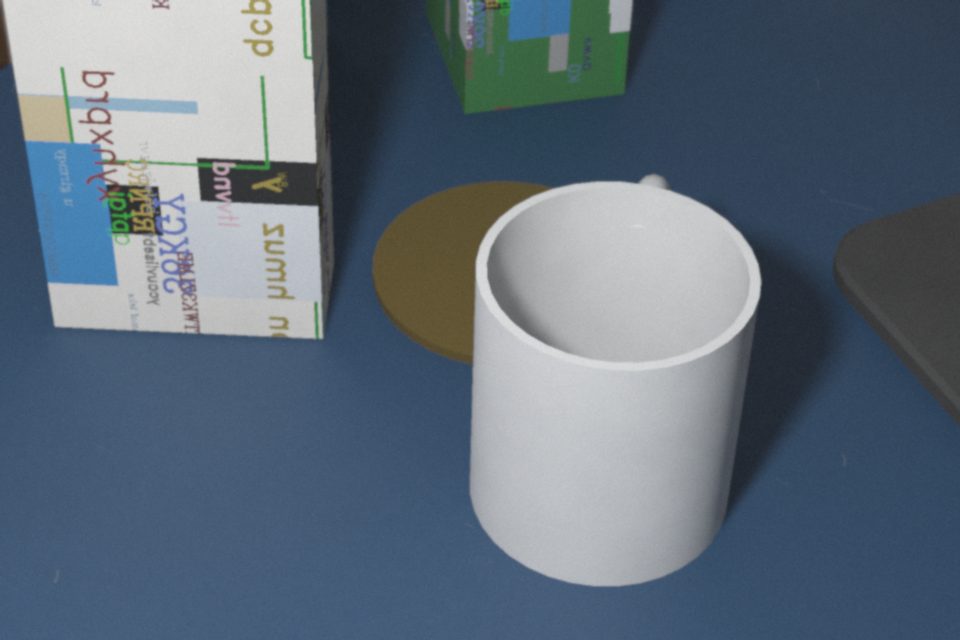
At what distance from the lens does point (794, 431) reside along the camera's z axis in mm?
679

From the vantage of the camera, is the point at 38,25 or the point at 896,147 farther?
the point at 896,147

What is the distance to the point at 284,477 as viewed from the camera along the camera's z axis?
659mm

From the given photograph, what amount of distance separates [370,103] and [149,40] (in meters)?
0.189

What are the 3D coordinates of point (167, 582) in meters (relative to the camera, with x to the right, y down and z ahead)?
(-0.095, 0.079, 0.626)

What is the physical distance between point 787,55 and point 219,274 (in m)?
0.273

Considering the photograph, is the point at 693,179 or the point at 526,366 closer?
the point at 526,366

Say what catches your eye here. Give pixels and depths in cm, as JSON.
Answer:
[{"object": "mug", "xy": [603, 429], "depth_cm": 58.3}]

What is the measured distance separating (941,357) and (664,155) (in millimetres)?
146

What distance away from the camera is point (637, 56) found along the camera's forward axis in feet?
2.729

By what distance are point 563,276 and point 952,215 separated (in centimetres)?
17.8

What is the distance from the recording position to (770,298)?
72.7cm

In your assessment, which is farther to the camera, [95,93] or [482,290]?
[95,93]

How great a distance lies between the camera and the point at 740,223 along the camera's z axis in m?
0.756

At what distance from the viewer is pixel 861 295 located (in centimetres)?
71.6

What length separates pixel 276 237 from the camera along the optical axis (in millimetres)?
675

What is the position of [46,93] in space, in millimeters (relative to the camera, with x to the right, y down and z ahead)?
(-134, -70, 639)

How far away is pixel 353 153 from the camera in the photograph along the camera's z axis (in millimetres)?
781
